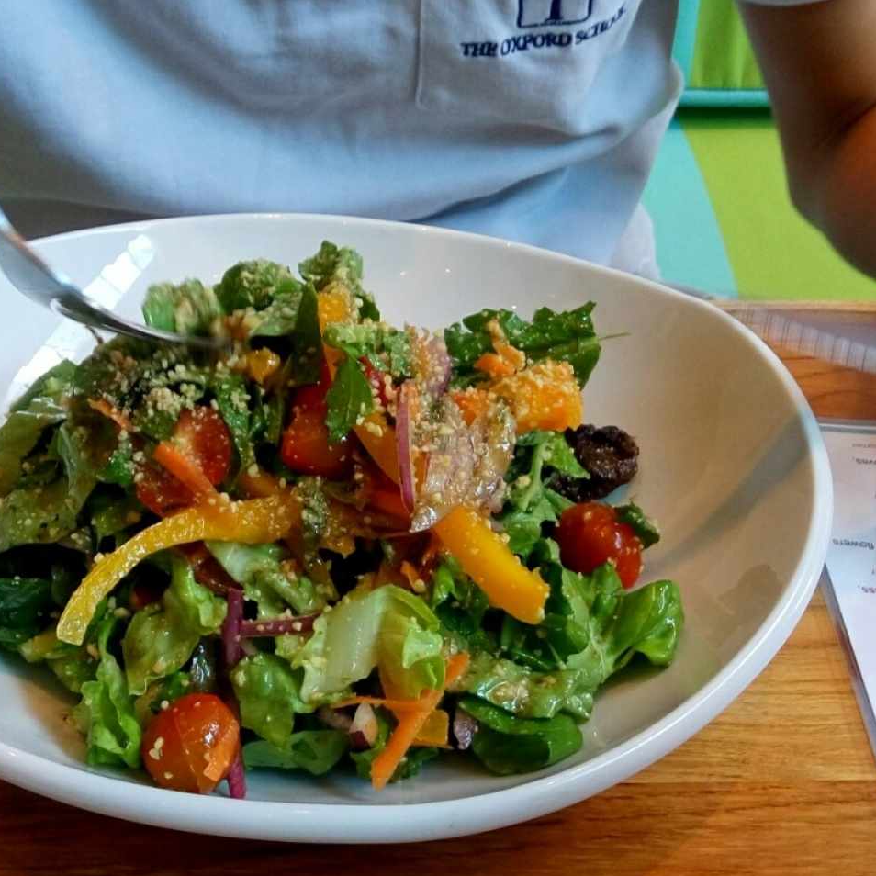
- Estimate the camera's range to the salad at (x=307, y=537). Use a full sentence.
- The range from the camera to the salad at (x=307, y=537) is 18.1 inches.
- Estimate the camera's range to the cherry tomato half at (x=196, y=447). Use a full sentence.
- The range from the camera to the cherry tomato half at (x=196, y=447) is 18.0 inches.
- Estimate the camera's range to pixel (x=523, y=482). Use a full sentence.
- The range from the camera to pixel (x=523, y=482) is 19.0 inches.
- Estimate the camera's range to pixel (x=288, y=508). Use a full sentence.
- The range from the camera to pixel (x=288, y=508) is 18.2 inches.
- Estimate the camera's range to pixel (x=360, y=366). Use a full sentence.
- The range from the camera to pixel (x=360, y=366) is 17.9 inches.
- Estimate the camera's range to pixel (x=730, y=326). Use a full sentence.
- The range from the camera to pixel (x=730, y=326) is 21.0 inches.
